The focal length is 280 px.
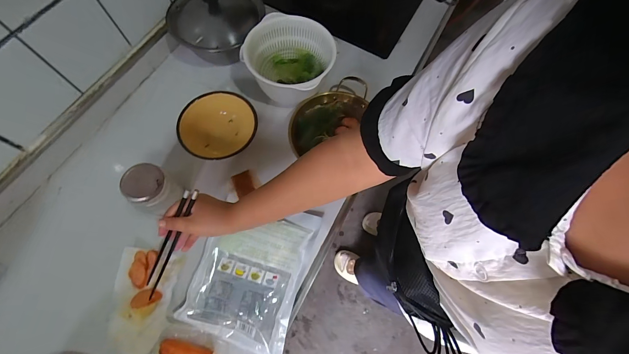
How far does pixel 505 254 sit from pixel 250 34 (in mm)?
684

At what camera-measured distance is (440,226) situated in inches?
11.74

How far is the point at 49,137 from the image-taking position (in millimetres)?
586

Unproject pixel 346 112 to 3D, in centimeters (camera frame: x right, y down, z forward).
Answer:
(8.0, -16.1, 69.2)

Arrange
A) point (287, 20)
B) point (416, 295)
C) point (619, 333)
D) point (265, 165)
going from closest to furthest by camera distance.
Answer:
point (619, 333), point (416, 295), point (265, 165), point (287, 20)

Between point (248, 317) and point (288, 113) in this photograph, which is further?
point (288, 113)

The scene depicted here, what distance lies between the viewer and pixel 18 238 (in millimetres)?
562

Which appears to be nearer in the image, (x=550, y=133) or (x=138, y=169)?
(x=550, y=133)

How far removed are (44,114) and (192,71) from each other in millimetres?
342

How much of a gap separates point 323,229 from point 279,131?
0.283 metres

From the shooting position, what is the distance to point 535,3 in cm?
18.4

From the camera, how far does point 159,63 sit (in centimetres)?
73.7

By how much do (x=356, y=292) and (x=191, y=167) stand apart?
1146 mm

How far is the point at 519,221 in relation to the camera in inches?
8.45

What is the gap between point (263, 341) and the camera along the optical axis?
50.2 centimetres

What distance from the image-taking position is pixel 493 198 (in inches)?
8.97

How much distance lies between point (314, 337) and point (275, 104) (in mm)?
1169

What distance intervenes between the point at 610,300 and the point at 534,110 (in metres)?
0.131

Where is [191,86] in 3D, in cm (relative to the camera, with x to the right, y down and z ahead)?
(-34.7, -25.6, 77.9)

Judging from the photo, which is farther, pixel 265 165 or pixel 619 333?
pixel 265 165

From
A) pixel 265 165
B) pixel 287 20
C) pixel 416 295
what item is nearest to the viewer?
pixel 416 295

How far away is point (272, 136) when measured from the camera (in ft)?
2.216

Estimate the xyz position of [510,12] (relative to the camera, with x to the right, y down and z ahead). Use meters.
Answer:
(0.138, -0.116, 0.195)
